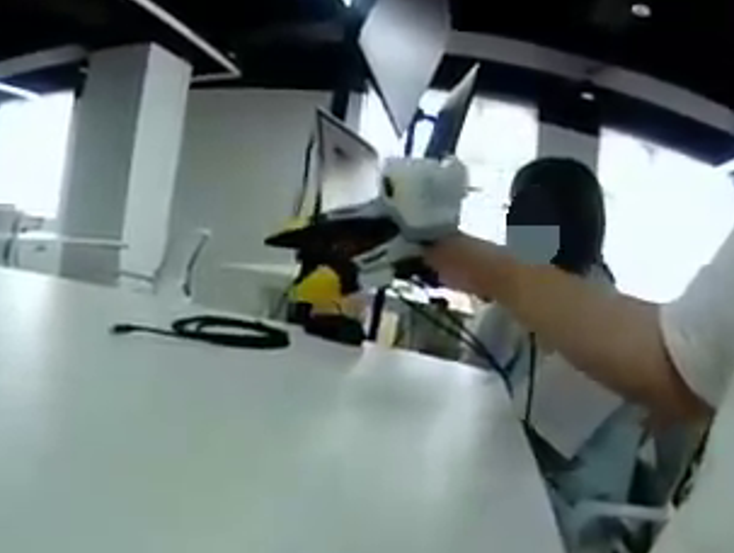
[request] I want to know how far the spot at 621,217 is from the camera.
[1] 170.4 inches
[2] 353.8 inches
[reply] 1
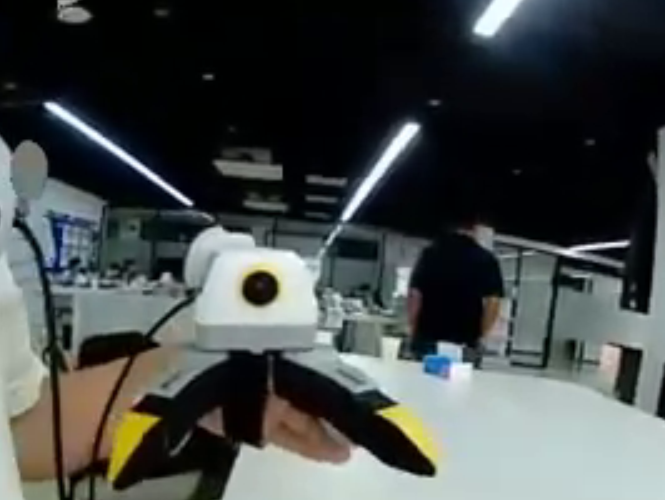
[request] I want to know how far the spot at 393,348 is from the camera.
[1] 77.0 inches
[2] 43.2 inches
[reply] 1
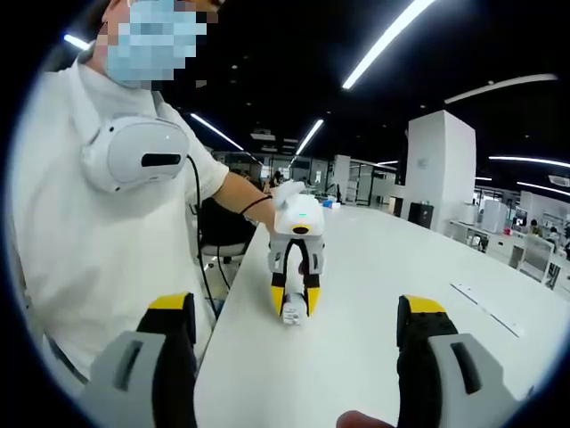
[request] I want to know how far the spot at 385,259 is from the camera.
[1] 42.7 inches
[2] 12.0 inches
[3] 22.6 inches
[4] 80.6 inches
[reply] 3
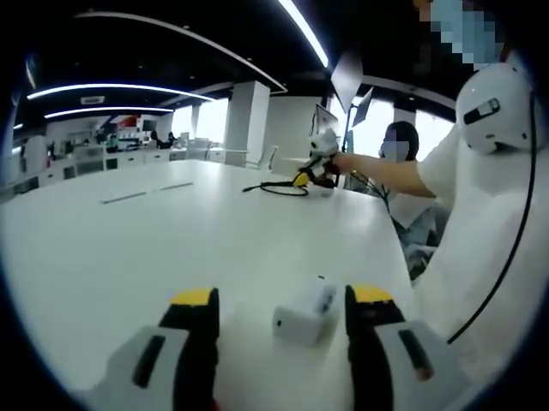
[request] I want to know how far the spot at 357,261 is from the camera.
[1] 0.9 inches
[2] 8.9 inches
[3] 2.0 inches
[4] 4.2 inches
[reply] 2
